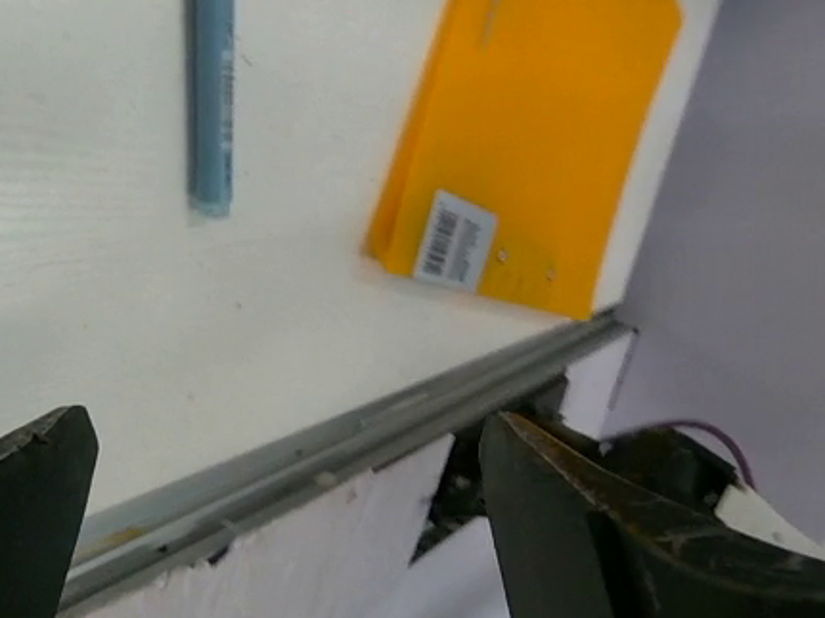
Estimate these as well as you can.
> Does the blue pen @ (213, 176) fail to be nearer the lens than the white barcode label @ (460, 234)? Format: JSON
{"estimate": "no"}
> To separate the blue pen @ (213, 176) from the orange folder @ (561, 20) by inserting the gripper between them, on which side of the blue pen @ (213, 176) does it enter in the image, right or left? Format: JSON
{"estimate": "right"}
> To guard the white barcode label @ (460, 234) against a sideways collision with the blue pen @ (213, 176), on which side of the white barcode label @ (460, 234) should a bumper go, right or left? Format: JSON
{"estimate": "left"}
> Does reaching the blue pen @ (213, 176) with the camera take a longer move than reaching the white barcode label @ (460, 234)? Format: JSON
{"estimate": "no"}
